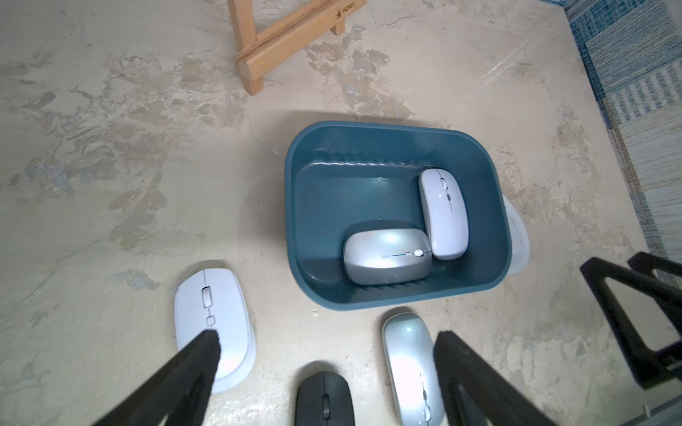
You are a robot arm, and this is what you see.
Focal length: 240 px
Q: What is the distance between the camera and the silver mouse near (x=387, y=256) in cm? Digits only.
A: 25.8
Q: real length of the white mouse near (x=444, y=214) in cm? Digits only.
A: 10.9
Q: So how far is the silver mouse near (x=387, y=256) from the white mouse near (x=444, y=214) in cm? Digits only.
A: 9.3
